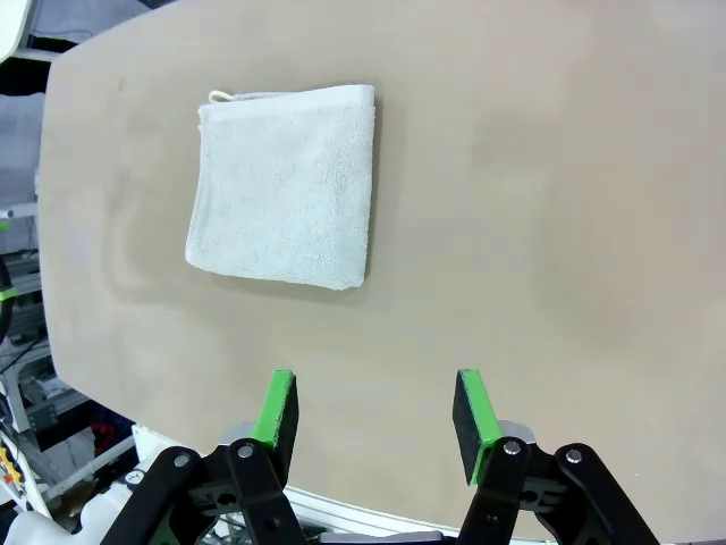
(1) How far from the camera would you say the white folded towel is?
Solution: 38.2cm.
